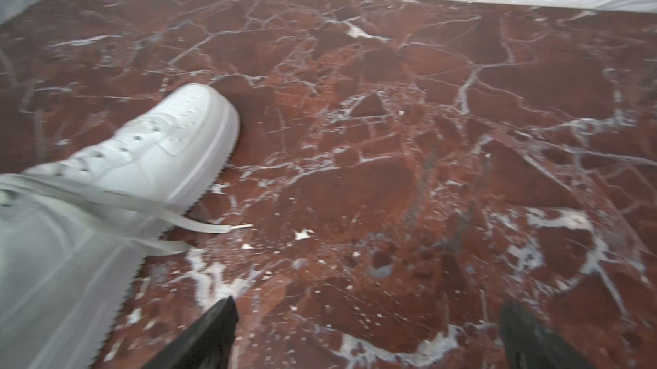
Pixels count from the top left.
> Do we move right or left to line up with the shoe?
left
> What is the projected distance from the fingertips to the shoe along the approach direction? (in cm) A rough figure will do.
8 centimetres
